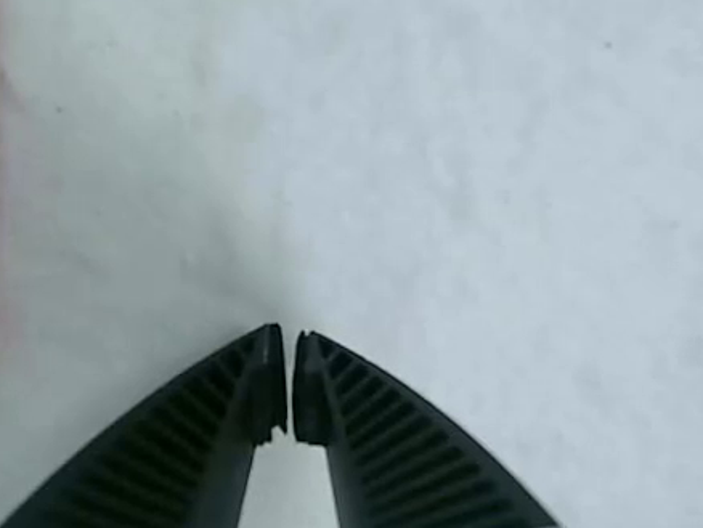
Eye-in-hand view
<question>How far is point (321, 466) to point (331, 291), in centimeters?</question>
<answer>I get 3.3 centimeters.</answer>
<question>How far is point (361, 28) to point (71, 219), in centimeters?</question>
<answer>I get 5.9 centimeters.</answer>
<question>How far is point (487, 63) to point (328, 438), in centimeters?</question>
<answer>I get 6.9 centimeters.</answer>
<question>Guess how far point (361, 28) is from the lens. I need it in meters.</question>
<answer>Maybe 0.122 meters.</answer>
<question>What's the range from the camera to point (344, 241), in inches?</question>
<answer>Maybe 5.0 inches.</answer>
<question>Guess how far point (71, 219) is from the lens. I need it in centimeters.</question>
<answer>The camera is 12.1 centimeters from point (71, 219).</answer>
